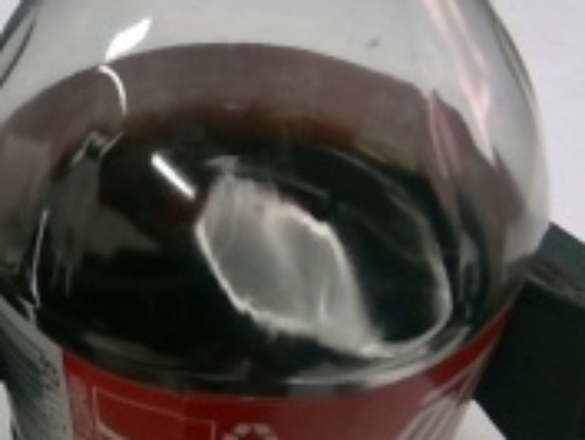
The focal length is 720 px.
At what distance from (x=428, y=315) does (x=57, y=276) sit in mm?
32

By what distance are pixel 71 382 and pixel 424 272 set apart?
0.107ft

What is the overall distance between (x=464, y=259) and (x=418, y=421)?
0.64 inches

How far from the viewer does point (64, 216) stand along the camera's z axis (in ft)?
0.198

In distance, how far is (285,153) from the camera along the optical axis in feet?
0.203

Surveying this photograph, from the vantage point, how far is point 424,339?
6.5cm

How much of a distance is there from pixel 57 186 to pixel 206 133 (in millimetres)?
14

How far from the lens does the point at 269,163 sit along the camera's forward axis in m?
0.061

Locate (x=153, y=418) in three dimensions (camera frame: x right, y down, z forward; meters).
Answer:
(-0.012, 0.017, 0.061)

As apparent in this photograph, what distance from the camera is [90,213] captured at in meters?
0.060

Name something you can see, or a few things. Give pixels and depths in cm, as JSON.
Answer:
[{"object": "cola bottle", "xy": [256, 282], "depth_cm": 5.9}]

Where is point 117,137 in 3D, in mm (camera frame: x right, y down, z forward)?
(-15, -7, 61)

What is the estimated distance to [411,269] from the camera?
0.212 ft

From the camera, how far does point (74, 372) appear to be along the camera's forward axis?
0.200ft

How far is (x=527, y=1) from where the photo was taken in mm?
409
